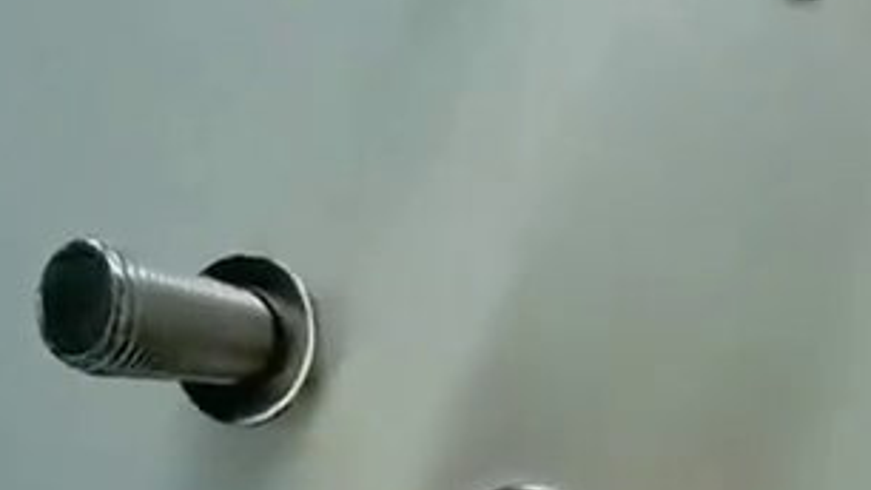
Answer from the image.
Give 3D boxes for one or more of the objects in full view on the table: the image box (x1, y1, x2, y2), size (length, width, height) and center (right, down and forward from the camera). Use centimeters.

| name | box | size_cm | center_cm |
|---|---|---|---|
| thin metal bolt | [37, 239, 279, 382] | [2.1, 1.8, 6.7] | [-4.3, 1.5, 10.5] |

